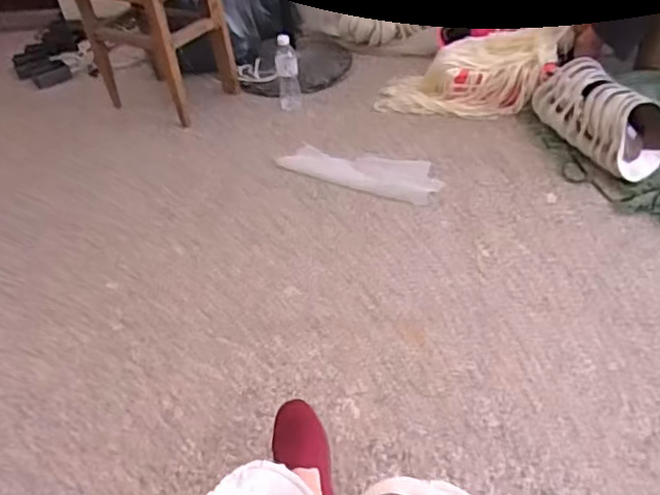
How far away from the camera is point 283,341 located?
115.1 cm

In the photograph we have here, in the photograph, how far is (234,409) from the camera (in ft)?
3.433

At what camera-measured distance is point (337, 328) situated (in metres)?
1.163

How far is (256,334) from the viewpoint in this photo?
1.170 meters

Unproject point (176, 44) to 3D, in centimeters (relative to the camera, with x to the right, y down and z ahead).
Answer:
(-42.0, -55.3, 169.8)

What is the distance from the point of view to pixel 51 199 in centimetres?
149.0

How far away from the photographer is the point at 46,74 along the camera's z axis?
6.528ft

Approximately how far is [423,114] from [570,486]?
1088 mm

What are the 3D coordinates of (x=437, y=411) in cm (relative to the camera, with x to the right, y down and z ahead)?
(17.4, 26.5, 102.1)

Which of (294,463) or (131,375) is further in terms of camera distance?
(131,375)

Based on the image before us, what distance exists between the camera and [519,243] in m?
1.302

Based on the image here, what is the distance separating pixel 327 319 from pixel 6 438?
580 millimetres

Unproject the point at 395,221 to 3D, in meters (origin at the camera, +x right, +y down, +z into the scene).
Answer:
(0.144, -0.058, 1.387)

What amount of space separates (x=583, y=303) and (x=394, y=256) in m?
0.367

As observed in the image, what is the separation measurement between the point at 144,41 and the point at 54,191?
0.556 metres

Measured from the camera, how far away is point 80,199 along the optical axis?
59.05 inches

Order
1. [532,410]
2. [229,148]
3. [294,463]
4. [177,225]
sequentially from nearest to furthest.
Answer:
[294,463]
[532,410]
[177,225]
[229,148]

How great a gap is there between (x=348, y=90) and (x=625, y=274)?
0.980 metres

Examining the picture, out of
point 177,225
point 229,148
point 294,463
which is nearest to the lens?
point 294,463

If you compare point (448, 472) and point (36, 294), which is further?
point (36, 294)

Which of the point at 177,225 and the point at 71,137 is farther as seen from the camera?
the point at 71,137

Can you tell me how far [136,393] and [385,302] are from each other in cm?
48.3

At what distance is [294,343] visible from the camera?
3.755 ft
